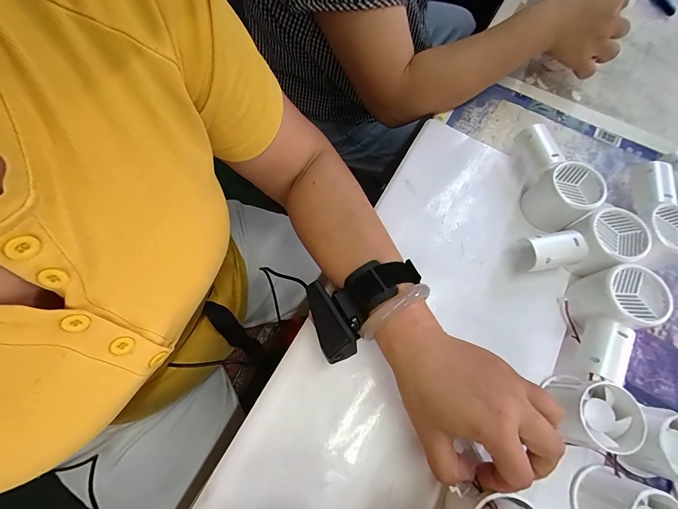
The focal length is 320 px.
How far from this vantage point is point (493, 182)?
38.1 cm

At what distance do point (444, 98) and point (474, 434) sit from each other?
36.0cm

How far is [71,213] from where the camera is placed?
0.160m

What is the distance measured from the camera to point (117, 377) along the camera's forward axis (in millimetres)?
205

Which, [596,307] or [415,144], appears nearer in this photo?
[596,307]

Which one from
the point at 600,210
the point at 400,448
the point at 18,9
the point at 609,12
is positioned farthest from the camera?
the point at 609,12

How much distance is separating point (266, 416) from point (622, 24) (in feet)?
1.884

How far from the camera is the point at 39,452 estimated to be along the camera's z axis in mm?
180

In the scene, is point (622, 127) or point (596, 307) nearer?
point (596, 307)

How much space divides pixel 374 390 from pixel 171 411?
29.5 centimetres

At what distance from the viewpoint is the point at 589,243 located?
307 millimetres

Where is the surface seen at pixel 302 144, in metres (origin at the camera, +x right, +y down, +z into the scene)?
(-0.034, -0.104, 0.298)

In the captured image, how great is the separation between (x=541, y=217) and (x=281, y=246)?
35.9 cm

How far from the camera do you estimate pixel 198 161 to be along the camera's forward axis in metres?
0.217

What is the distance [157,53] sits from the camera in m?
0.164

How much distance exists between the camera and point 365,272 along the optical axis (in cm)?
26.1

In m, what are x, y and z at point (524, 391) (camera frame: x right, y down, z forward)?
(0.132, 0.097, 0.223)

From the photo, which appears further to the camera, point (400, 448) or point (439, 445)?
point (400, 448)

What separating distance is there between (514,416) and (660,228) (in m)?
0.262

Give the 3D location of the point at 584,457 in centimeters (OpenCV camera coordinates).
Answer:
(21.4, 17.7, 27.4)

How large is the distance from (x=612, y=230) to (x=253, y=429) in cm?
38.6

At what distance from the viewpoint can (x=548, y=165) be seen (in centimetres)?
34.3

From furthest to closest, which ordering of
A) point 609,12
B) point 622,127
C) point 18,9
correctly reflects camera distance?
1. point 622,127
2. point 609,12
3. point 18,9
